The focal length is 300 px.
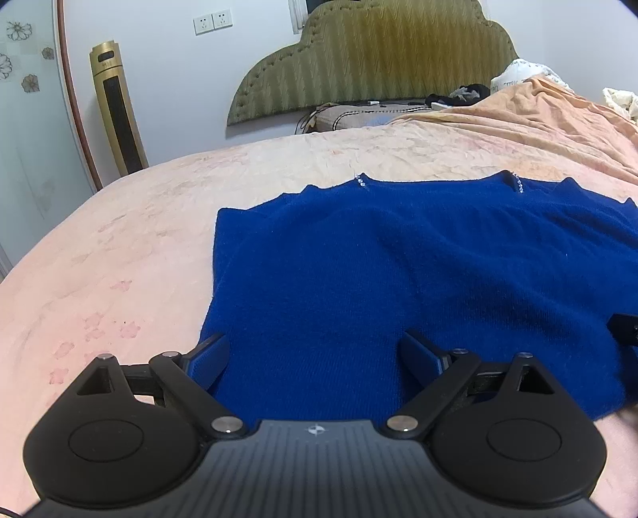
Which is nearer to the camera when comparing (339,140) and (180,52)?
(339,140)

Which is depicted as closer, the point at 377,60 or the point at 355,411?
the point at 355,411

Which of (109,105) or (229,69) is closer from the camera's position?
(109,105)

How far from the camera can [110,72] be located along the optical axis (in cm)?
75.1

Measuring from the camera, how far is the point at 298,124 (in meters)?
1.311

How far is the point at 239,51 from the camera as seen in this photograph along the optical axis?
1.059m

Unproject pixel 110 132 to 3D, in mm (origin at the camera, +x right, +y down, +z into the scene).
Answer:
(-830, -532, 883)

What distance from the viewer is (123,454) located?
0.143ft

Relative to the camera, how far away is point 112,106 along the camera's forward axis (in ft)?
2.717

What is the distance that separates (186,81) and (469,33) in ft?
5.086

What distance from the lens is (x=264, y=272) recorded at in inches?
7.25

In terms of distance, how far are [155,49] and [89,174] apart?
0.689m

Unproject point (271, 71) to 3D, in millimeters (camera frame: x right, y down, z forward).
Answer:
(-210, -876, 1123)

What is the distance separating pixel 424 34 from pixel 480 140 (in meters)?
1.213

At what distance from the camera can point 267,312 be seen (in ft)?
0.536

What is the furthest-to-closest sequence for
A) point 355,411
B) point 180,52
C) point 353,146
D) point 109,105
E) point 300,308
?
point 180,52, point 109,105, point 353,146, point 300,308, point 355,411

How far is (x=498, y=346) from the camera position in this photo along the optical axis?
129 millimetres

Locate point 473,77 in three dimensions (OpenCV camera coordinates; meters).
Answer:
(0.906, -1.099, 1.307)

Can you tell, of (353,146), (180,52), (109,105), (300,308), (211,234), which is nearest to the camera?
(300,308)

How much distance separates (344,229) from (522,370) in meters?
0.153

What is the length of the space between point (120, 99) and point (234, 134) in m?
0.580

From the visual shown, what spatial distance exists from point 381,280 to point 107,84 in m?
1.258

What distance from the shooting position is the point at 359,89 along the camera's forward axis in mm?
1255
